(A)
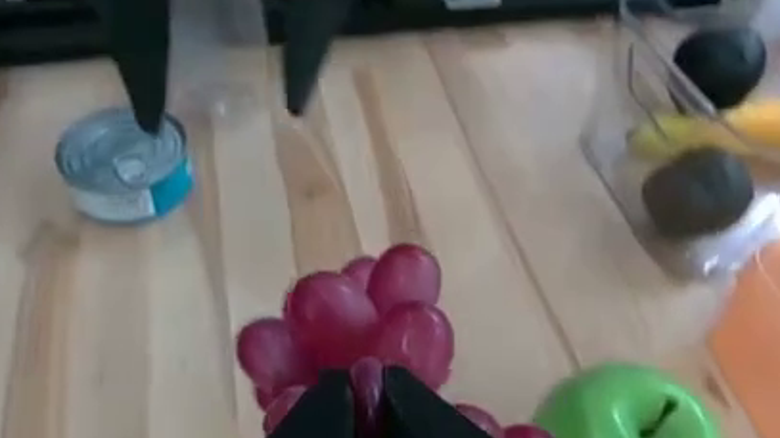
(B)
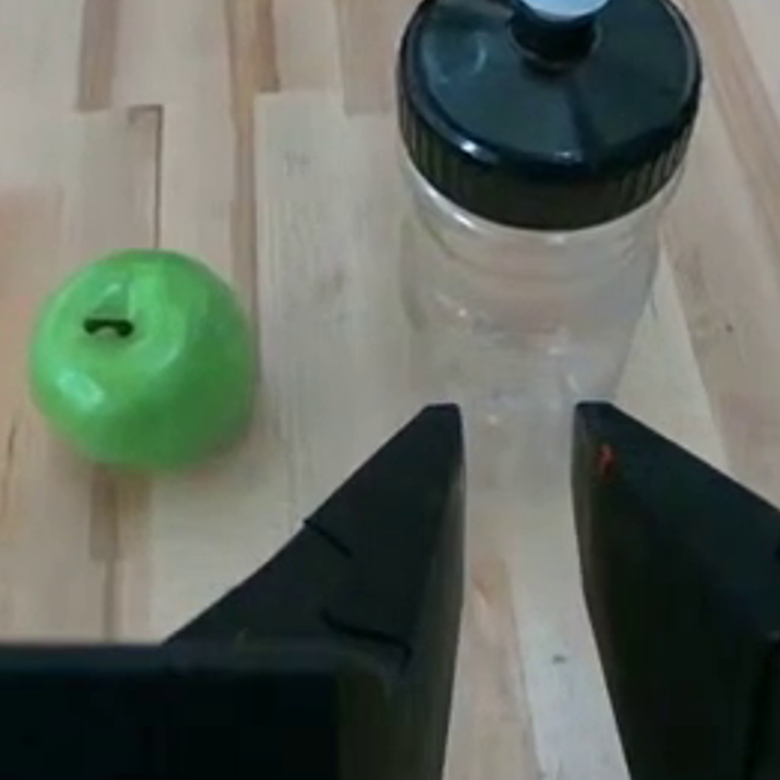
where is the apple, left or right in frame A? right
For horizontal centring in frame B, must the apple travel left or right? right
